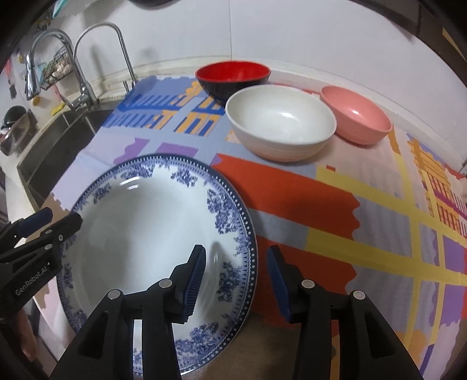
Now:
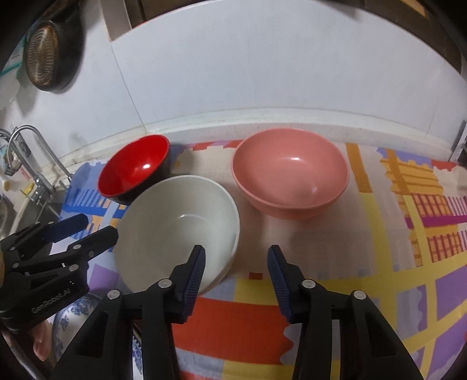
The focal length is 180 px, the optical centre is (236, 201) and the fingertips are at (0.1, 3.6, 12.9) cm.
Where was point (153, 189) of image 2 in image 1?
[260, 88]
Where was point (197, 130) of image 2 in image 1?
[280, 73]
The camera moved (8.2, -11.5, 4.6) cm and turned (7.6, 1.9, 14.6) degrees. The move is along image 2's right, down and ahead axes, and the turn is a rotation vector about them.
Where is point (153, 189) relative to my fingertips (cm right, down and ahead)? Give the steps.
Match in image 1: (260, 88)
Lens distortion: too large to triangulate
Depth ≈ 18.5 cm
Right of the camera ≈ -9.2 cm
Down from the camera ≈ -1.2 cm
Offset = (right, down, depth) − fingertips = (-9.2, -1.2, 18.5) − (0.1, 3.6, 12.9) = (-9.3, -4.8, 5.6) cm
Would closing now pinch that exact spot? no
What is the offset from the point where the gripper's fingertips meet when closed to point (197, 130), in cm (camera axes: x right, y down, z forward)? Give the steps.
Match in image 1: (280, 73)
Lens distortion: too large to triangulate
Depth ≈ 28.0 cm
Right of the camera ≈ -6.4 cm
Down from the camera ≈ -11.7 cm
Offset = (right, down, depth) − fingertips = (-6.4, -11.7, 28.0) − (0.1, 3.6, 12.9) = (-6.5, -15.3, 15.1) cm
Would closing now pinch that exact spot? no
